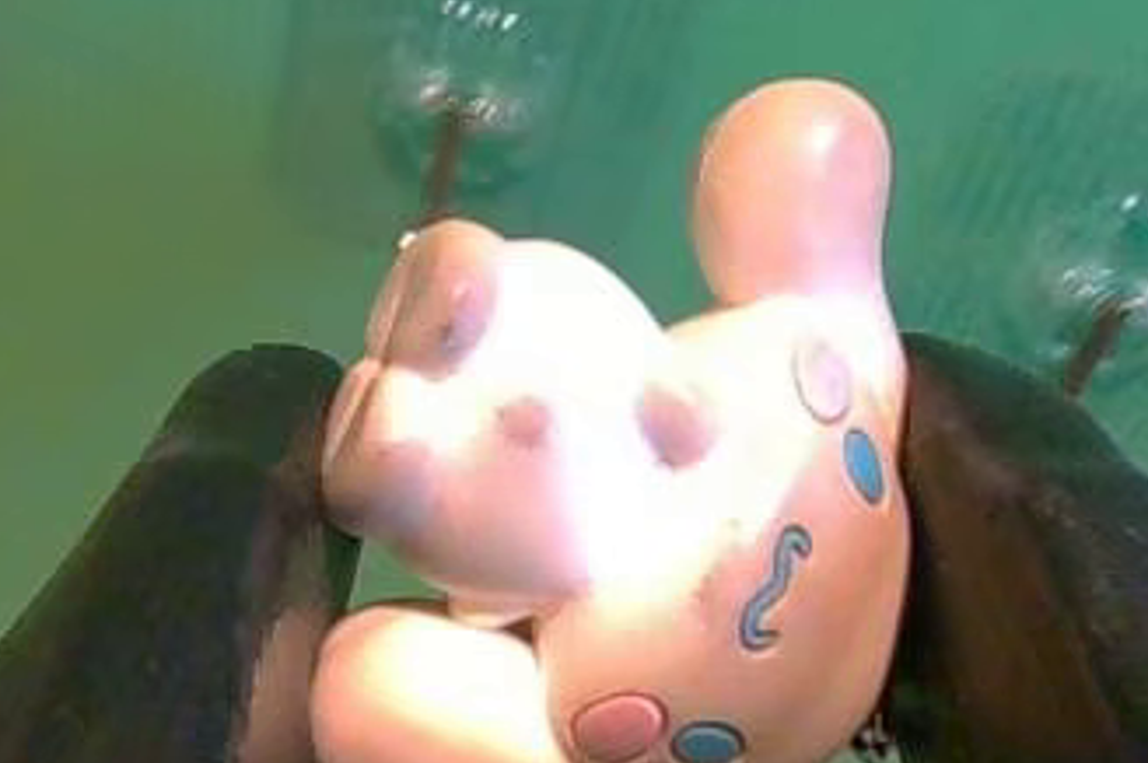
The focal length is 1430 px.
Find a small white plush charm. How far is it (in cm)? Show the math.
Position in the image: (652, 512)
Opposite edges: (327, 462), (894, 462)
Size in pixels = 894 − 327 = 567 px
True size ≈ 3.4 cm
Depth = focal length × true size / size in pixels = 1430 × 3.4 / 567 = 8.6 cm
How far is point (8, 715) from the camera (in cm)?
6.4
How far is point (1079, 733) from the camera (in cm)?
6.6
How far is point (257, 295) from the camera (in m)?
0.234
